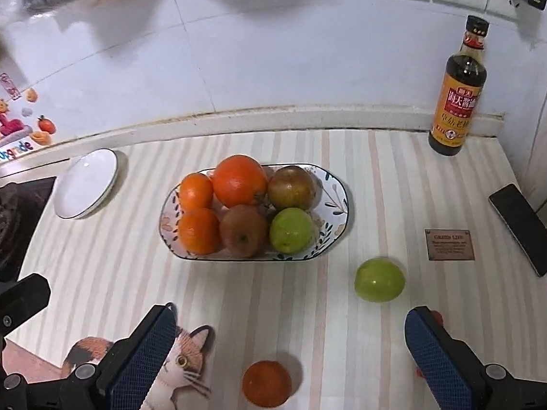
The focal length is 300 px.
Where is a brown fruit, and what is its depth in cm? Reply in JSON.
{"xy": [244, 227], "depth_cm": 35.0}
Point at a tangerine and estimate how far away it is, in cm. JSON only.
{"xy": [238, 179], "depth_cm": 38.4}
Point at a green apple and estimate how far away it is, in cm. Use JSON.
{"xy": [380, 280], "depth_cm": 32.5}
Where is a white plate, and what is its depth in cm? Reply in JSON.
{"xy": [86, 184], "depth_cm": 52.1}
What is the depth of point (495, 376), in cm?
6.2
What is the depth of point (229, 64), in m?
0.417
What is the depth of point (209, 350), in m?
0.348
